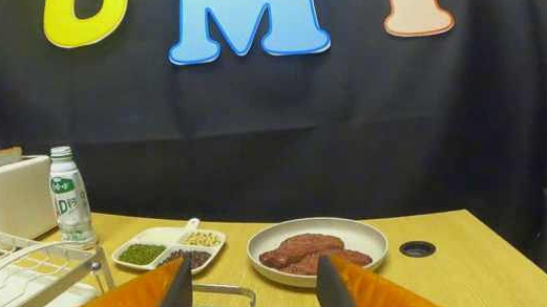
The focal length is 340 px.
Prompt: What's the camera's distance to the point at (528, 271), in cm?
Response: 32.7 cm

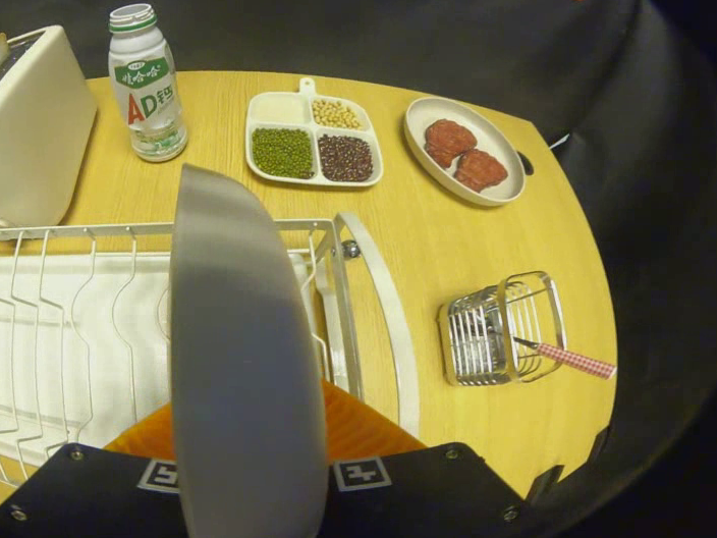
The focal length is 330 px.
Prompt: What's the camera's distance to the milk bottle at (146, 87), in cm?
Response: 19.6 cm

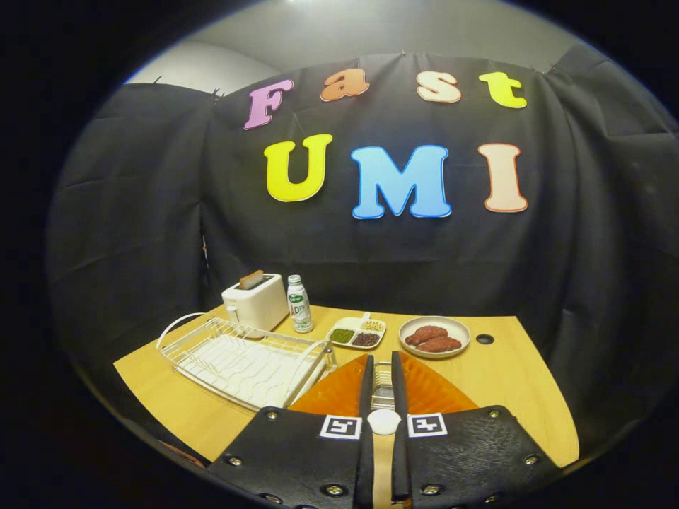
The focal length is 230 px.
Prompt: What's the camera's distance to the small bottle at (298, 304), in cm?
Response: 64.9 cm

